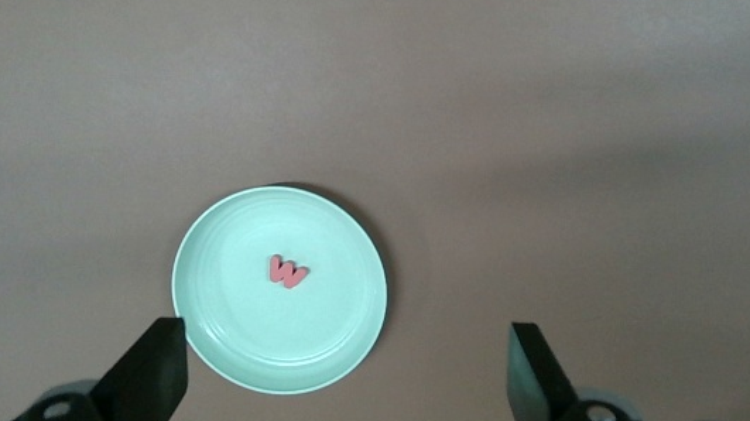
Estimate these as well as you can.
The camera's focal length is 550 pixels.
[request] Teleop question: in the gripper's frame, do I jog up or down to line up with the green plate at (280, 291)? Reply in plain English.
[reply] Move down.
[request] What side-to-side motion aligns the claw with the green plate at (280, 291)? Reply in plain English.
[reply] That's 0.088 meters left.
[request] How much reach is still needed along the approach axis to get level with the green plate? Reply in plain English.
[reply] Roughly 0.350 meters.
